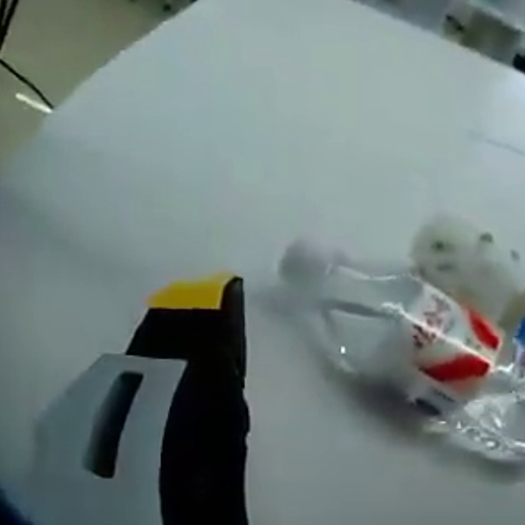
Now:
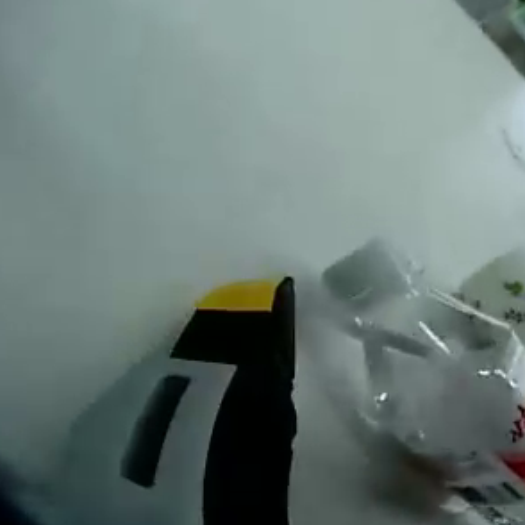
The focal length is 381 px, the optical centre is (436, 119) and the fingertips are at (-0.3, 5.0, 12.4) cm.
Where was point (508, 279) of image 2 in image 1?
[432, 241]
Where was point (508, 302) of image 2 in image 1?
[436, 258]
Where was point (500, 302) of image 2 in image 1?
[432, 260]
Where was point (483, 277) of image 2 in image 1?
[419, 244]
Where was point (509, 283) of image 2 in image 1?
[433, 244]
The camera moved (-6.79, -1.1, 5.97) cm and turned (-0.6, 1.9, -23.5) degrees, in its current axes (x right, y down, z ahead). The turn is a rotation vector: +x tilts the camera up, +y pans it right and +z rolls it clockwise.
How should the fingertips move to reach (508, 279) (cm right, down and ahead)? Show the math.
Match in image 1: (432, 241)
Lens distortion: noticeable, but triangulation still works here
With the camera's turn undone = (432, 241) rotated by (0.6, -1.9, 23.5) degrees = (372, 223)
Disparity in x = 372 − 508 = -136 px
Pixels from centre = 372 − 436 = -64 px
Depth = (focal length × move right − pixels from centre × move ahead) / disparity = (381 × (-6.79) − (-64) × 5.97) / (-136) = (-2586.99 − (-382.08)) / (-136) = -2204.91 / (-136) = 16.2 cm
Right of the camera ≈ 3.3 cm
Down from the camera ≈ 7.3 cm
Offset = (right, down, depth) − fingertips = (3.3, 7.3, 16.2) − (-0.3, 5.0, 12.4) = (3.6, 2.3, 3.8) cm
Between the fingers? no
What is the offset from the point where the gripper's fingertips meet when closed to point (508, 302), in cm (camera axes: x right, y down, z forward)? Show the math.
Match in image 1: (436, 258)
Lens distortion: noticeable, but triangulation still works here
With the camera's turn undone = (436, 258) rotated by (0.6, -1.9, 23.5) degrees = (369, 240)
Disparity in x = 369 − 508 = -139 px
Pixels from centre = 369 − 436 = -67 px
Depth = (focal length × move right − pixels from centre × move ahead) / disparity = (381 × (-6.79) − (-67) × 5.97) / (-139) = (-2586.99 − (-399.99)) / (-139) = -2187 / (-139) = 15.7 cm
Right of the camera ≈ 3.3 cm
Down from the camera ≈ 8.3 cm
Offset = (right, down, depth) − fingertips = (3.3, 8.3, 15.7) − (-0.3, 5.0, 12.4) = (3.6, 3.3, 3.3) cm
Between the fingers? no
